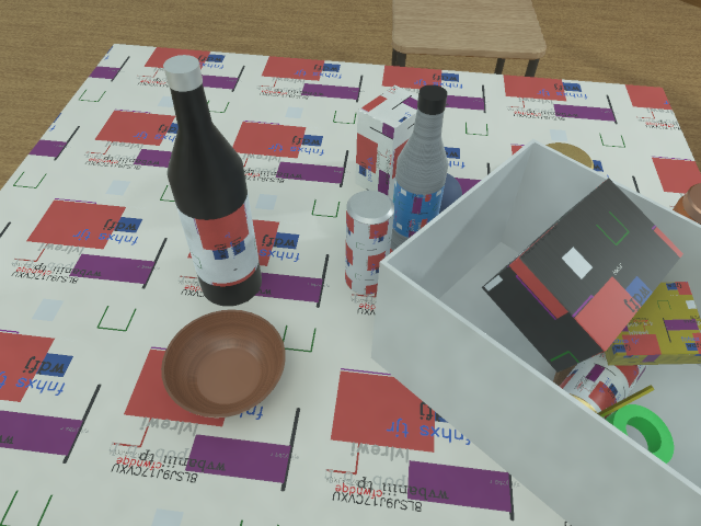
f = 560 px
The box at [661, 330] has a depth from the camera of 52 centimetres.
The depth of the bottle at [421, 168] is 63 centimetres.
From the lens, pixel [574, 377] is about 53 centimetres away.
